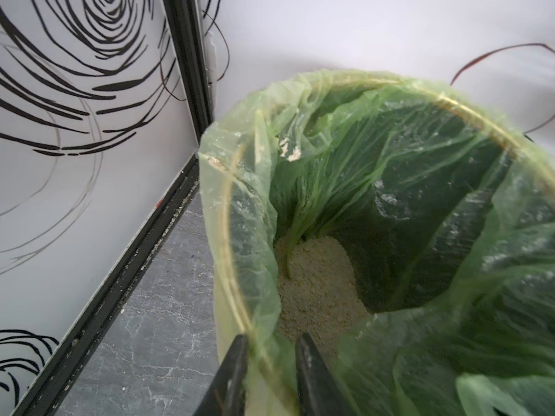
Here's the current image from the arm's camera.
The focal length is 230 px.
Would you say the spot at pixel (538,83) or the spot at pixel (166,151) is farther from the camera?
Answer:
spot at pixel (166,151)
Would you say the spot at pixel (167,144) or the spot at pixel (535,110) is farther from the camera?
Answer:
spot at pixel (167,144)
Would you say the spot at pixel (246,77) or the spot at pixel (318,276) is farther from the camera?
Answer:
spot at pixel (246,77)
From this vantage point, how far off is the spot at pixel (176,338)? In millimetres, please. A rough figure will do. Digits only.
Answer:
314
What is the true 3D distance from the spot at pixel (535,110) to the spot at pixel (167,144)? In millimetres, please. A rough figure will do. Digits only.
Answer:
514
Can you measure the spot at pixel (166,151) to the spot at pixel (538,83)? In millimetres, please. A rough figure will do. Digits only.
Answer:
508
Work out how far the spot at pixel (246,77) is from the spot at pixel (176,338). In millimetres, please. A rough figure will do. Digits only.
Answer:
397
